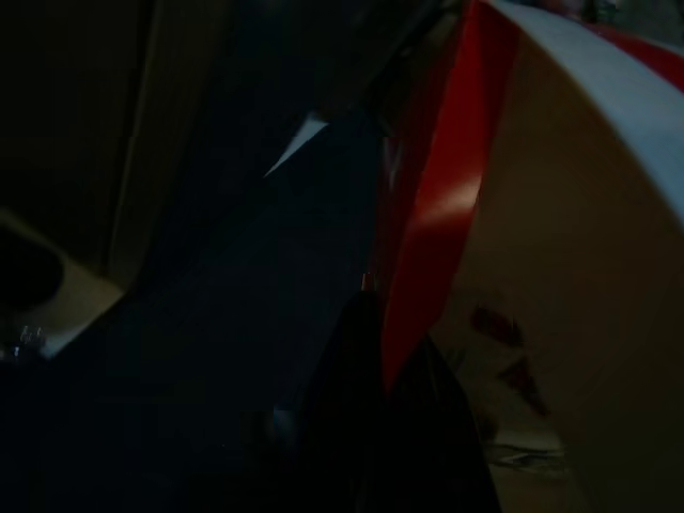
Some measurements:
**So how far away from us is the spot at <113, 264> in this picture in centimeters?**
65.2 cm

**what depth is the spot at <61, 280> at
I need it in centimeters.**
69.2 cm

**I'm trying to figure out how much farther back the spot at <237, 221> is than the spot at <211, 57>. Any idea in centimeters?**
56.3 cm

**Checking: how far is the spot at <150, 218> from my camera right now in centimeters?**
50.8 cm

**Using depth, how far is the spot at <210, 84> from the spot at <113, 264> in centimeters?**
41.9 cm

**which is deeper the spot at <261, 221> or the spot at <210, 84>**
the spot at <261, 221>

